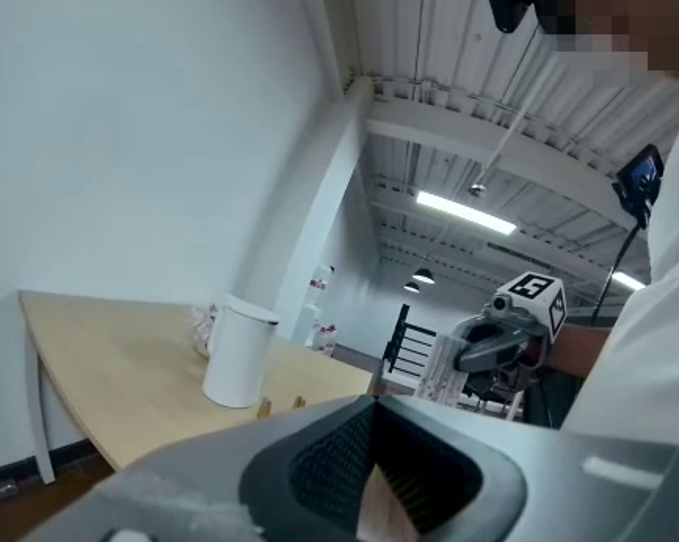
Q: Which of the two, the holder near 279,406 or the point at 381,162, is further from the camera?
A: the point at 381,162
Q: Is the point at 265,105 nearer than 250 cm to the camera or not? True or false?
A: true
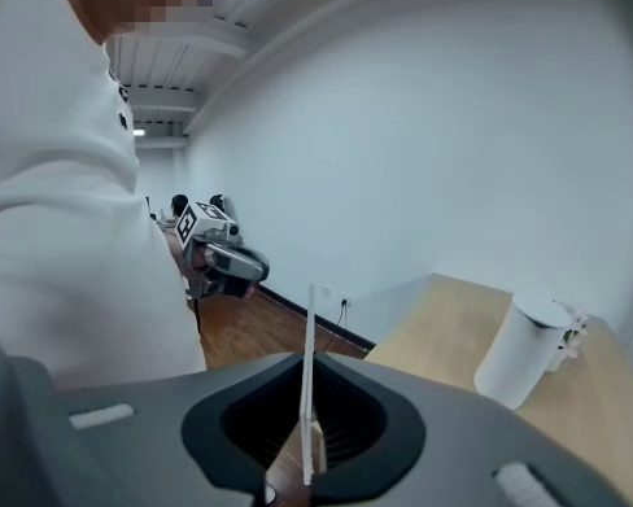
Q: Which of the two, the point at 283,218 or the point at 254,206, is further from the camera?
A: the point at 254,206
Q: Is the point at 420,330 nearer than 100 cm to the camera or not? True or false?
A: true
